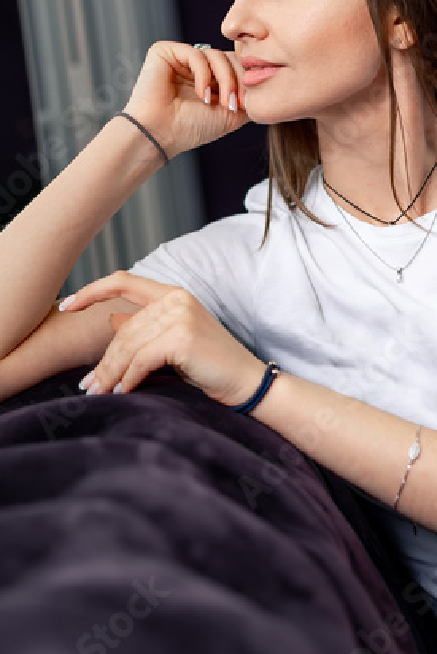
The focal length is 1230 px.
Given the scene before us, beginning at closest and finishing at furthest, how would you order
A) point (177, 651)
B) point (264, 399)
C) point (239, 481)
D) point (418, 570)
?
1. point (177, 651)
2. point (239, 481)
3. point (264, 399)
4. point (418, 570)

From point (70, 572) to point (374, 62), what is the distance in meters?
0.73

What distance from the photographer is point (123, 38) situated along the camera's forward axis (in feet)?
15.5

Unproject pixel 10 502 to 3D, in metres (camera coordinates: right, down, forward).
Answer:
(-0.13, 0.11, 0.81)

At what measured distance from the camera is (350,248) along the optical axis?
4.36 feet

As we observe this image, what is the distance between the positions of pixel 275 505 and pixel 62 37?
2372 millimetres

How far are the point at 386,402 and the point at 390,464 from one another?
221 mm

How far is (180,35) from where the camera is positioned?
23.3 ft

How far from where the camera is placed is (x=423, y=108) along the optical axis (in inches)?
53.5

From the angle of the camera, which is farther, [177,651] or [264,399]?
[264,399]

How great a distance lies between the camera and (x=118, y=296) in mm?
1266

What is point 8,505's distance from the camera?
806mm

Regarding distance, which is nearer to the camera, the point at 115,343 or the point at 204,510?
the point at 204,510

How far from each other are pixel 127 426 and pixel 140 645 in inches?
10.1

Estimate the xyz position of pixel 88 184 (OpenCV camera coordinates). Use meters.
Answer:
(-0.14, -0.15, 1.30)

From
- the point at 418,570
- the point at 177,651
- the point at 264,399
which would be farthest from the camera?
the point at 418,570

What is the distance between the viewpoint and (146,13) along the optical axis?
236 inches

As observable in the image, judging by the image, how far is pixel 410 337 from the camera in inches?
50.2

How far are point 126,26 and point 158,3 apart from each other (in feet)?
6.61

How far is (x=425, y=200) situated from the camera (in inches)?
52.9

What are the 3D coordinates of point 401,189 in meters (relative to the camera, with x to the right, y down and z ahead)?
(0.20, -0.15, 1.35)

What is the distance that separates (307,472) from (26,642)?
0.41m

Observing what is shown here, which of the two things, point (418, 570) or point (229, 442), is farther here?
point (418, 570)
